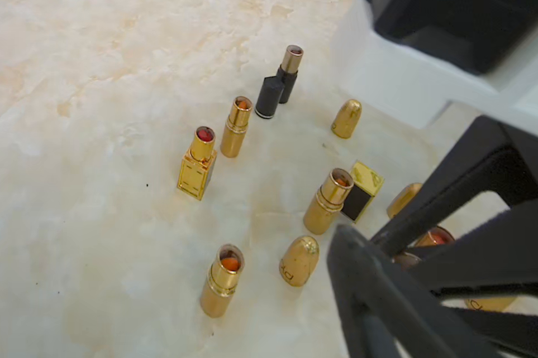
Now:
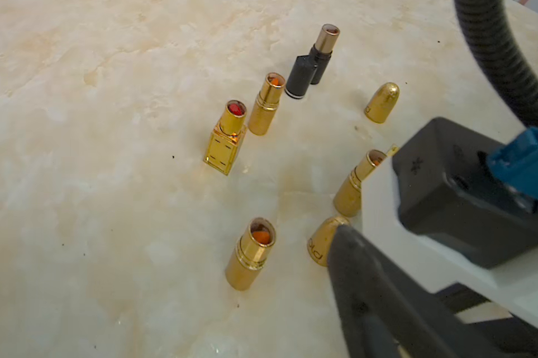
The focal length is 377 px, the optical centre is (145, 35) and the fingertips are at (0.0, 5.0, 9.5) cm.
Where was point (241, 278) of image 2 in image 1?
[215, 306]
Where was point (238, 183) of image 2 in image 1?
[211, 208]
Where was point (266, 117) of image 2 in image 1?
[236, 140]
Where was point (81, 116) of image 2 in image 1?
[55, 148]
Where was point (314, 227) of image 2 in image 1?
[284, 248]
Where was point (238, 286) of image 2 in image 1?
[213, 313]
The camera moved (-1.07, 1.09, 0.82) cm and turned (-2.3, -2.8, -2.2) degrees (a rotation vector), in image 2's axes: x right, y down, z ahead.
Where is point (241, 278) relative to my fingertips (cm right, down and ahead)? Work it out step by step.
Match in image 1: (215, 306)
Lens distortion: small
Corrected for the turn = (215, 306) rotated by (2.3, 2.8, 2.2) degrees = (222, 289)
Disparity in x = 222 - 241 = -19 px
Pixels from centre = 222 - 145 = 77 px
Depth = (focal length * move right - pixels from centre * move ahead) / disparity = (377 * (-1.07) - 77 * 0.82) / (-19) = (-403.39 - 63.14) / (-19) = -466.53 / (-19) = 24.6 cm
Right of the camera: about 6.2 cm
Down from the camera: about 15.0 cm
From the fingertips = (right, down, depth) - fingertips = (6.2, 15.0, 24.6) - (0.0, 5.0, 9.5) = (6.2, 10.0, 15.1) cm
Would the fingertips close on that exact spot? no
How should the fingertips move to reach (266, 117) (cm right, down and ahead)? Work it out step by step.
Match in image 1: (236, 140)
Lens distortion: small
Corrected for the turn = (236, 140) rotated by (2.3, 2.8, 2.2) degrees = (251, 129)
Disparity in x = 251 - 266 = -15 px
Pixels from centre = 251 - 145 = 106 px
Depth = (focal length * move right - pixels from centre * move ahead) / disparity = (377 * (-1.07) - 106 * 0.82) / (-15) = (-403.39 - 86.92) / (-15) = -490.31 / (-15) = 32.7 cm
Right of the camera: about 10.5 cm
Down from the camera: about 6.7 cm
From the fingertips = (right, down, depth) - fingertips = (10.5, 6.7, 32.7) - (0.0, 5.0, 9.5) = (10.5, 1.7, 23.2) cm
Would the fingertips close on that exact spot? no
